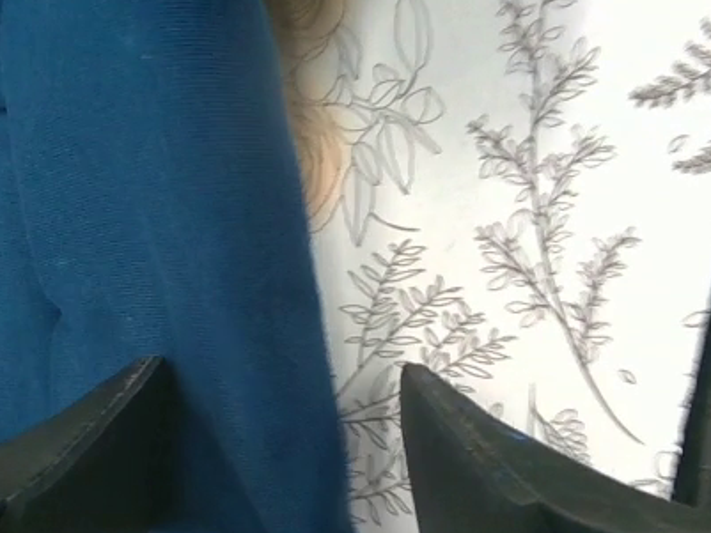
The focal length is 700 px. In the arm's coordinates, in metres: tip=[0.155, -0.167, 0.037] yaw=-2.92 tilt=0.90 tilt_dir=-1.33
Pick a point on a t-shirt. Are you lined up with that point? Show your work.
T-shirt: pixel (0, 216)
Going straight down, the gripper lands at: (281, 377)
Gap right in the image ≈ -0.069 m
Gap up in the image ≈ 0.036 m
Image right, in the arm's axes = (cos(yaw), sin(yaw)) = (cos(-2.92), sin(-2.92)) = (-0.976, -0.220)
Image up, in the arm's axes = (-sin(yaw), cos(yaw)) = (0.220, -0.976)
Move = gap right × image right + gap up × image up = -0.069 × (-0.976, -0.220) + 0.036 × (0.220, -0.976) = (0.075, -0.020) m
Target = tip + move = (0.155, -0.167) + (0.075, -0.020) = (0.230, -0.187) m
Length of the move = √(0.075² + (-0.020)²) = 0.078 m
Lined up (within 0.02 m)? 0.078 ≥ 0.02, so no
